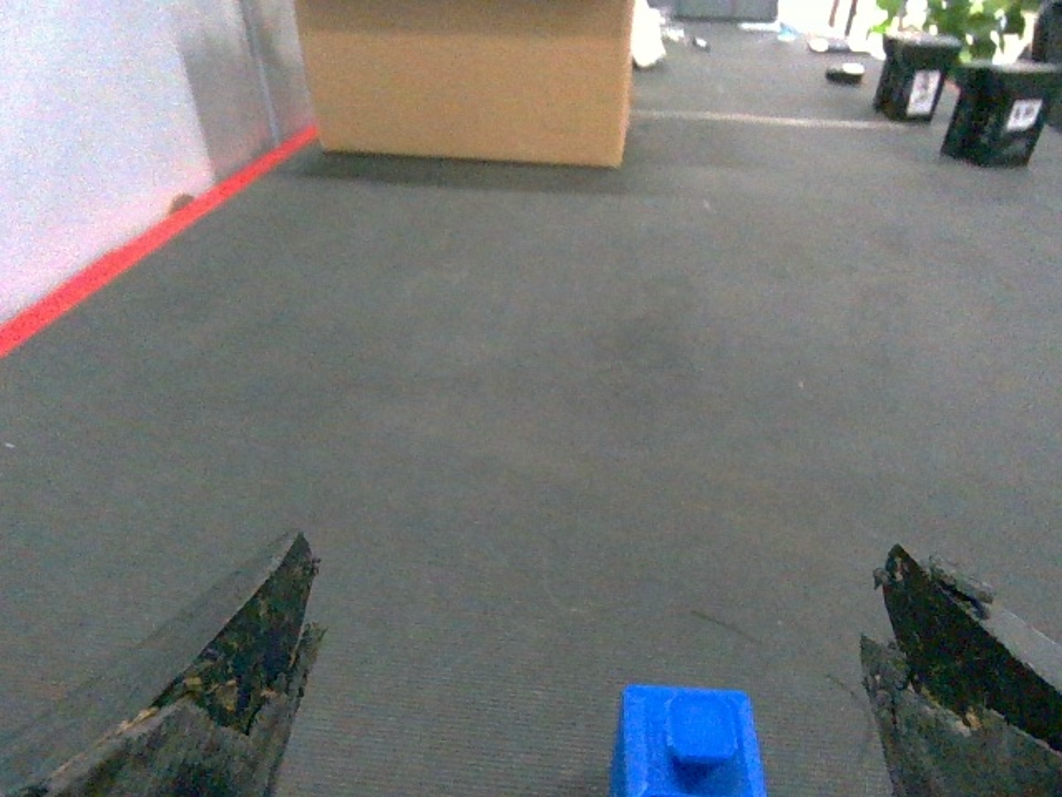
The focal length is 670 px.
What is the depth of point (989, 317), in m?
0.634
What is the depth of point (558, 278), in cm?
68.5
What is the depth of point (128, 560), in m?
0.379
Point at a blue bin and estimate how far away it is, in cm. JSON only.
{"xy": [687, 743], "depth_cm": 20.8}
